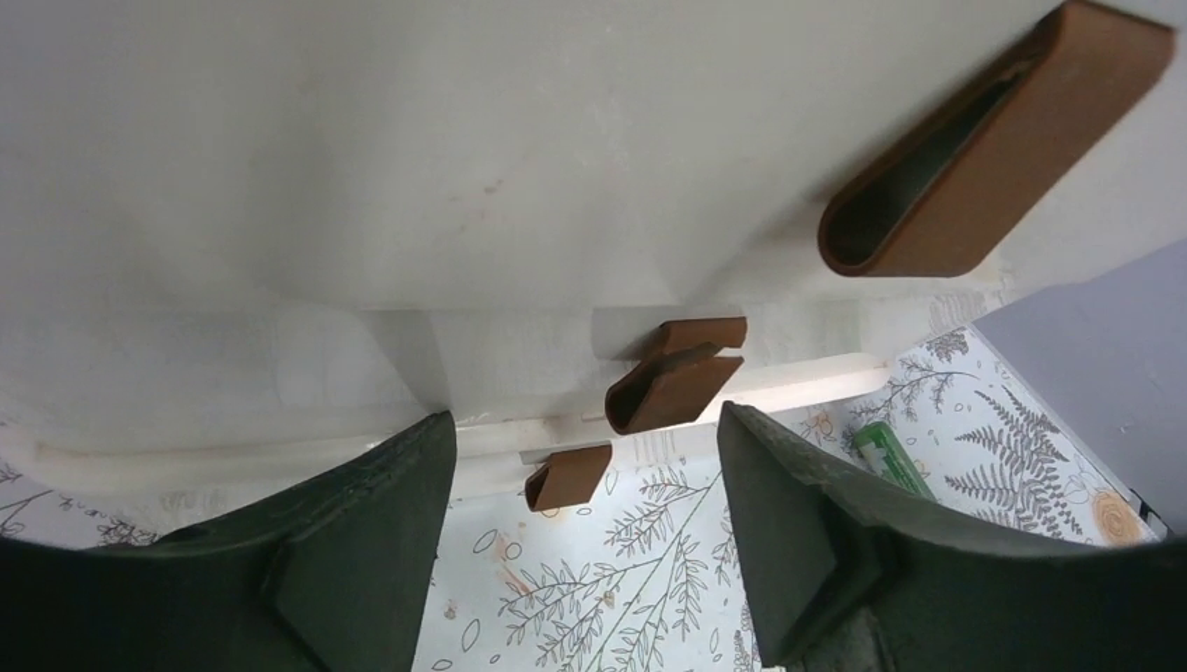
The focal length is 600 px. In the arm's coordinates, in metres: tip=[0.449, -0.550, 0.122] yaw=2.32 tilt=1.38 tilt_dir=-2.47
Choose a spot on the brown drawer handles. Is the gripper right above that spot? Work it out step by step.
Brown drawer handles: at (672, 392)
Spot straight below the gripper: (587, 418)
Error right in the image ≈ 0.013 m
Error up in the image ≈ 0.001 m
Image right, in the arm's axes = (cos(yaw), sin(yaw)) = (cos(2.32), sin(2.32)) = (-0.681, 0.732)
Image up, in the arm's axes = (-sin(yaw), cos(yaw)) = (-0.732, -0.681)
Move = error right × image right + error up × image up = 0.013 × (-0.681, 0.732) + 0.001 × (-0.732, -0.681) = (-0.010, 0.009) m
Goal = tip + move = (0.449, -0.550) + (-0.010, 0.009) = (0.439, -0.541) m
Length of the move = √((-0.010)² + 0.009²) = 0.013 m
Lined up (within 0.02 m)? 0.013 < 0.02, so yes
